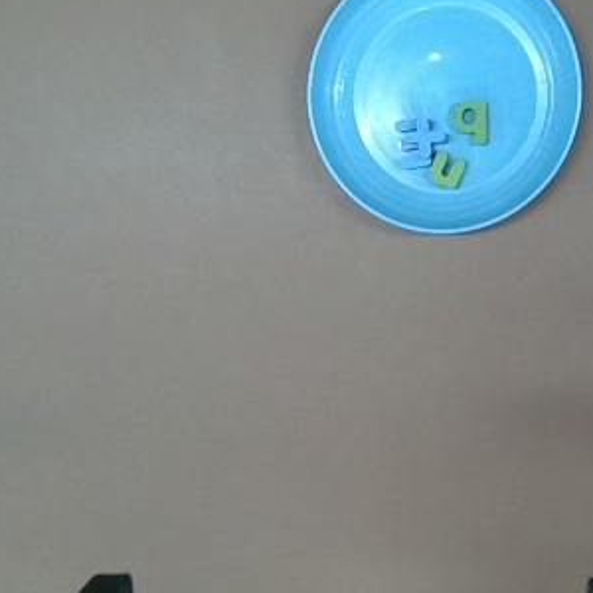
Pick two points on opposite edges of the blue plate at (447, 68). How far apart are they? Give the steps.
Real size ≈ 19.8 cm
Opposite edges: (309, 92), (580, 92)
Size in the image = 580 - 309 = 271 px
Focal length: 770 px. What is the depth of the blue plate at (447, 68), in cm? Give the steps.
Depth = focal length * real size / size in the image = 770 * 19.8 / 271 = 56.3 cm
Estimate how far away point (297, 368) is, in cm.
62.0
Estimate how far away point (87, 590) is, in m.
0.143
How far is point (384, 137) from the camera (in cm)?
58.0
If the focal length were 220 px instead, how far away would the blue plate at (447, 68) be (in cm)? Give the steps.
Depth = focal length * real size / size in the image = 220 * 19.8 / 271 = 16.1 cm
